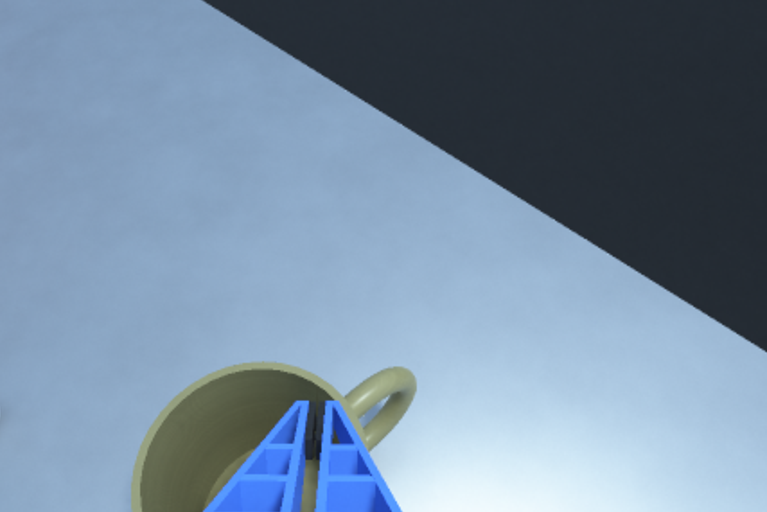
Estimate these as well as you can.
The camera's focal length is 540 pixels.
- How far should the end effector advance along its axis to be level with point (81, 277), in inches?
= 6
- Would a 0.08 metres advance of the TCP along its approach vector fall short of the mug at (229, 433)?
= nope
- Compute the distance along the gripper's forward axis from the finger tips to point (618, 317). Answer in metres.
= 0.13
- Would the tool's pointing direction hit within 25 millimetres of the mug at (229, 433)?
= nope
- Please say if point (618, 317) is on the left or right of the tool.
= right
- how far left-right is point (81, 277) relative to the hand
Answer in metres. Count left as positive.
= 0.15
